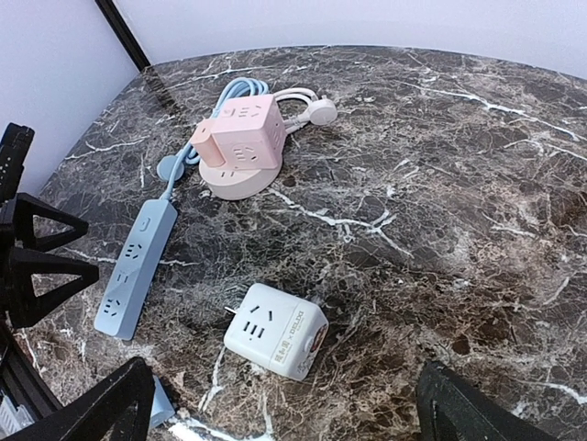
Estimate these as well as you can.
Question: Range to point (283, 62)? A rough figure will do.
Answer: approx. 53 cm

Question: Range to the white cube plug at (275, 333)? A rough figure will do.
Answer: approx. 21 cm

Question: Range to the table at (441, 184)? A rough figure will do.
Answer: approx. 30 cm

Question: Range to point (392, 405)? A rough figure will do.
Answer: approx. 21 cm

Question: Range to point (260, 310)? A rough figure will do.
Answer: approx. 22 cm

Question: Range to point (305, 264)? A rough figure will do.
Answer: approx. 30 cm

